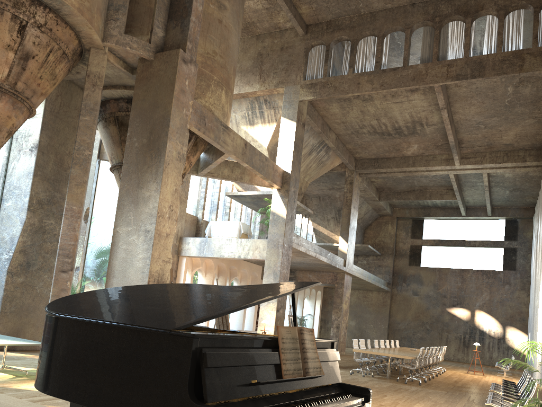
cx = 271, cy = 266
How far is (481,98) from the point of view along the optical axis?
15530 mm

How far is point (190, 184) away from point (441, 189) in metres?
19.8

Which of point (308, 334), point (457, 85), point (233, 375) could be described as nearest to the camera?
point (233, 375)

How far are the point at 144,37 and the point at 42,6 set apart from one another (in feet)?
11.1

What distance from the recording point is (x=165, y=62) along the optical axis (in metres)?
9.39

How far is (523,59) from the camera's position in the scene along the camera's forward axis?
12849 millimetres

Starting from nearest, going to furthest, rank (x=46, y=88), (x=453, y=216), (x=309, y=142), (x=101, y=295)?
(x=101, y=295)
(x=46, y=88)
(x=309, y=142)
(x=453, y=216)

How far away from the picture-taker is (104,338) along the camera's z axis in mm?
1886

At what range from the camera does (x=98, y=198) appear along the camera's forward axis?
51396 millimetres

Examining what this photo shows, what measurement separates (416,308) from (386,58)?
17.9m

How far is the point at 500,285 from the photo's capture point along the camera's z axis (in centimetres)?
2741

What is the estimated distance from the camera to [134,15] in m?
11.3

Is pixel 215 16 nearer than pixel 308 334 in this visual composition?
No

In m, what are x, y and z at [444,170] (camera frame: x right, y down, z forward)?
(7.90, -4.35, 21.19)

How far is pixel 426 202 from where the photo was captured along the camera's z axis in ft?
93.0

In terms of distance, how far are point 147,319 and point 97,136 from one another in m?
14.1

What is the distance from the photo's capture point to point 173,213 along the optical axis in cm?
932

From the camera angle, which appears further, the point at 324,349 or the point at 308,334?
the point at 324,349

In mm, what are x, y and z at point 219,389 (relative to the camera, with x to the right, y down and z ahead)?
(-186, 446, 1691)

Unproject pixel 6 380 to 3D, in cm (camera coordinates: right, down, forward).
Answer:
(-402, 173, 707)

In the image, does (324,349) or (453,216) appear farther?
(453,216)

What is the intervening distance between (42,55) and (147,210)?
3.33 metres

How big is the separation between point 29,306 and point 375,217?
2372 centimetres
